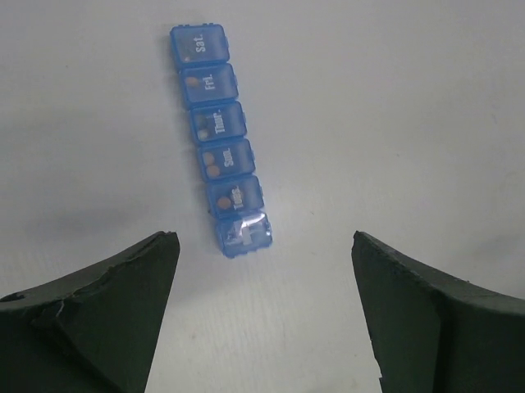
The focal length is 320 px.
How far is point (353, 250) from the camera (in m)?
0.146
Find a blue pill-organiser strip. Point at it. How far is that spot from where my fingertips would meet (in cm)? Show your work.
Where the fingertips would meet: pixel (263, 238), depth ≈ 14.9 cm
Blue pill-organiser strip: pixel (201, 52), depth ≈ 22.7 cm
Ahead = object depth - fingertip depth = 22.7 - 14.9 = 7.8 cm
Right of the fingertips ≈ -4.4 cm
Down from the fingertips ≈ -12.3 cm
Distance = sqrt(ahead^2 + right^2 + down^2) = sqrt(7.8^2 + (-4.4)^2 + (-12.3)^2) = 15.2 cm
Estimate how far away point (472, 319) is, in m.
0.062
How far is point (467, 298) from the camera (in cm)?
7.3
